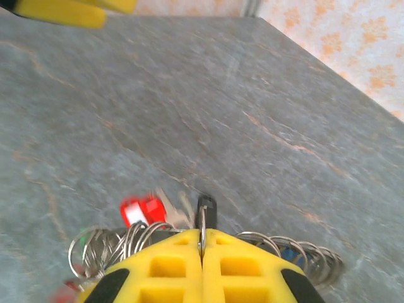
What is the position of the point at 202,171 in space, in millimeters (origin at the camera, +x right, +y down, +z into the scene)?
(-2, 27, 293)

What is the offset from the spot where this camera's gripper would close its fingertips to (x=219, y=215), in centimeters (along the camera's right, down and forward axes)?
(1.6, 3.4, 16.6)

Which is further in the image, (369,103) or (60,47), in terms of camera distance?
(369,103)

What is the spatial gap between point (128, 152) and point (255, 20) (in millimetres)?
595

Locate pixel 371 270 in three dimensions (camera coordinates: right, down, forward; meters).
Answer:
(0.172, 0.125, 0.251)

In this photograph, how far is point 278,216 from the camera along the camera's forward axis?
272 millimetres

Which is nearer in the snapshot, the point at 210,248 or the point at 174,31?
the point at 210,248

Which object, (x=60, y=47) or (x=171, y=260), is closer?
(x=171, y=260)

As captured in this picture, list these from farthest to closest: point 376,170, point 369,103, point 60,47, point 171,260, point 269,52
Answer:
point 269,52, point 369,103, point 60,47, point 376,170, point 171,260

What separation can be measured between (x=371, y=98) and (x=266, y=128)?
30.4cm

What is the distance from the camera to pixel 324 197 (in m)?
0.305

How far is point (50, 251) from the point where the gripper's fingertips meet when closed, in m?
0.178

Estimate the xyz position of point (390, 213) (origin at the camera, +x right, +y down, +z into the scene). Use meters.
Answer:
(0.235, 0.081, 0.308)

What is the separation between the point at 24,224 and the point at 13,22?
1.319 ft

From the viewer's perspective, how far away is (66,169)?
258 millimetres

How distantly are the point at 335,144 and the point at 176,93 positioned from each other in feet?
0.850

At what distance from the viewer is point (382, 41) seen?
489mm

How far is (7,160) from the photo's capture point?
9.92 inches

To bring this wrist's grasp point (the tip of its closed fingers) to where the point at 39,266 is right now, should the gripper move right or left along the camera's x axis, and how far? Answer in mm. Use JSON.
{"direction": "left", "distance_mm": 133}

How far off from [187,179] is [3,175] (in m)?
0.183

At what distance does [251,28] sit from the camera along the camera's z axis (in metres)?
0.641

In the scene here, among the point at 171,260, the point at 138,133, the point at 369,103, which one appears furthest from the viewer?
the point at 369,103

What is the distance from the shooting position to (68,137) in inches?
11.31

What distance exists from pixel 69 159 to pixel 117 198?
7.3 centimetres

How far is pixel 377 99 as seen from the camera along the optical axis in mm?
510

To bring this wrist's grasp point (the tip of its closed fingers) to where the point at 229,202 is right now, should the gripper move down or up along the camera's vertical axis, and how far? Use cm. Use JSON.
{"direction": "down", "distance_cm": 2.3}

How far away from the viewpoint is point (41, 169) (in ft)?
0.829
